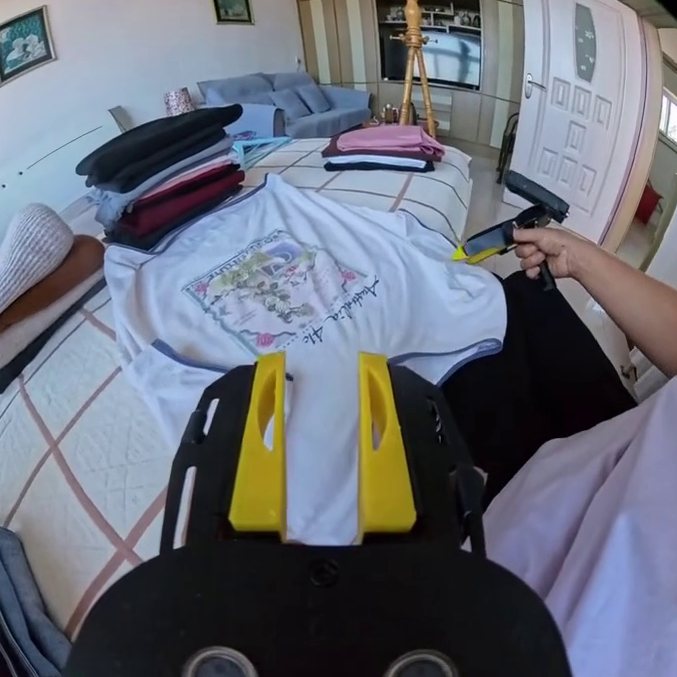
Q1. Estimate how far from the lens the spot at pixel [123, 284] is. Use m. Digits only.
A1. 0.423

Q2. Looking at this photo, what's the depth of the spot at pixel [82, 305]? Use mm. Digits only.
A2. 431

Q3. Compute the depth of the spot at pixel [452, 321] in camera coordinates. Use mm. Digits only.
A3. 388

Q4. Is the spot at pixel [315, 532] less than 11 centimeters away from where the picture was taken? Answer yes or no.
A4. no

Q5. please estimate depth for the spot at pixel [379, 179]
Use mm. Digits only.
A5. 704

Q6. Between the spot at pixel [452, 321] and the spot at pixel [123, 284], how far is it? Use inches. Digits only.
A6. 22.2

